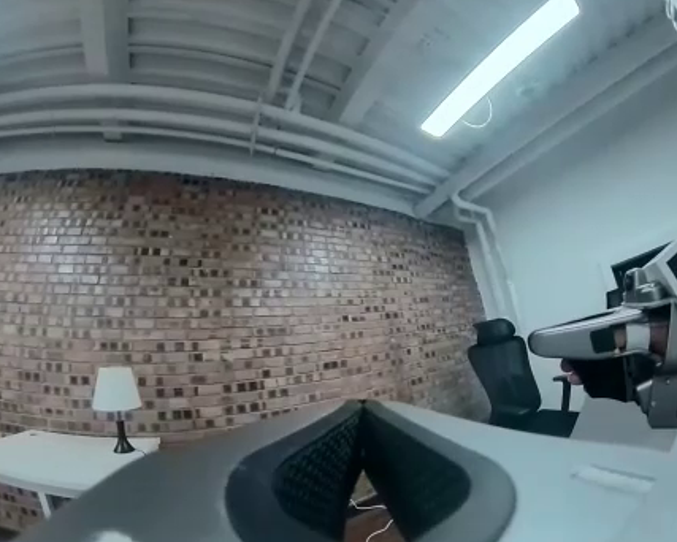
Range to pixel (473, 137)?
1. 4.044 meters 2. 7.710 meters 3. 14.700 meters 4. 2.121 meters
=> 4. 2.121 meters
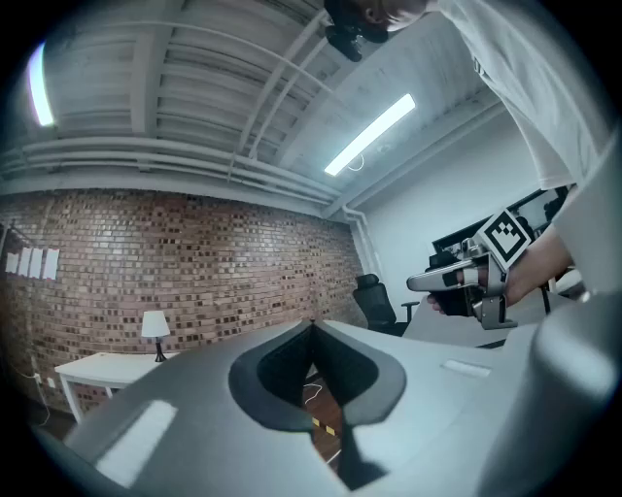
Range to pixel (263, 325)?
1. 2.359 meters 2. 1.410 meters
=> 2. 1.410 meters
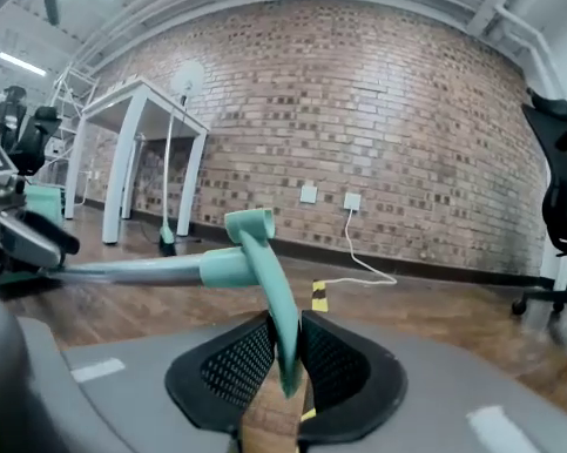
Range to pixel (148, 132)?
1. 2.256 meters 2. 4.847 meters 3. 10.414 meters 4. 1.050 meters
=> 4. 1.050 meters
